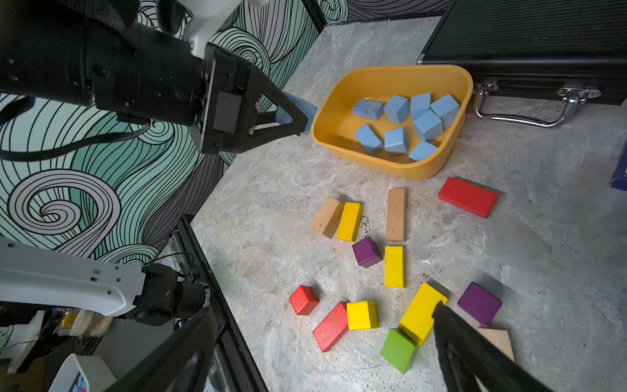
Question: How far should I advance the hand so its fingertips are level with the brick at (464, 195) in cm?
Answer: 19.5 centimeters

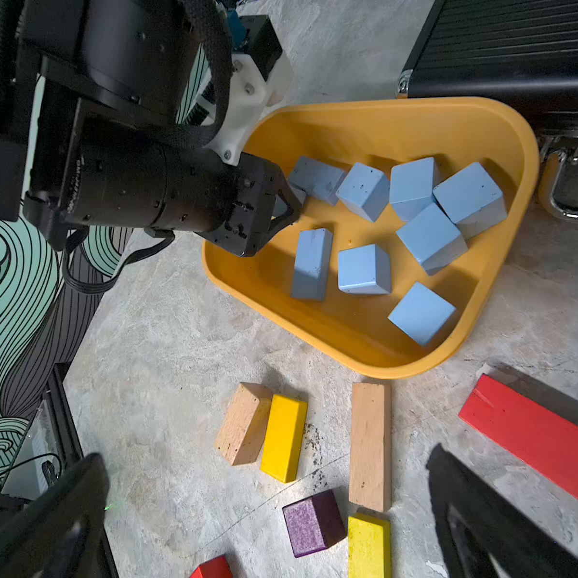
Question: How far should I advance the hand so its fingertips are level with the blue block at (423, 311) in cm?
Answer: 11.6 centimeters

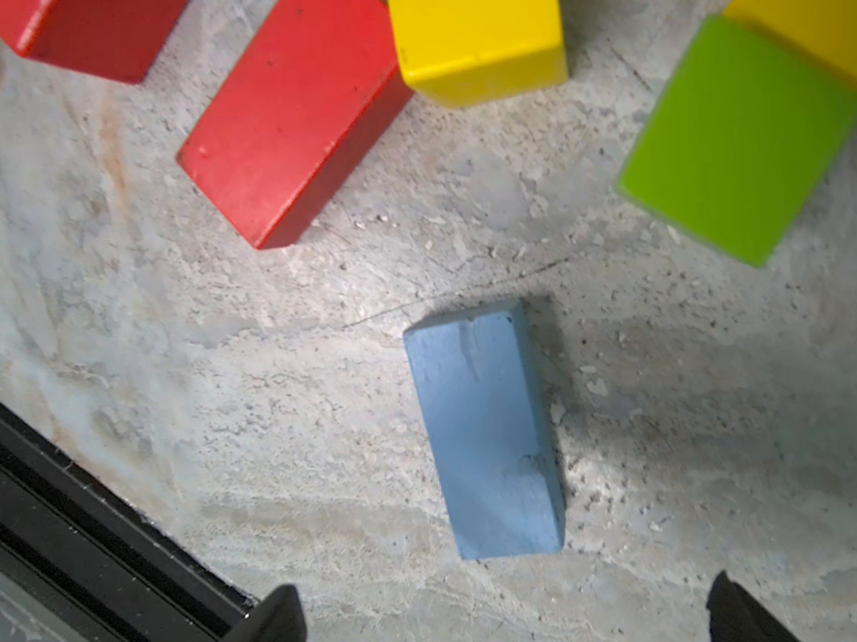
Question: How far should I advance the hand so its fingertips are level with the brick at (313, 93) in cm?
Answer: 5.7 centimeters

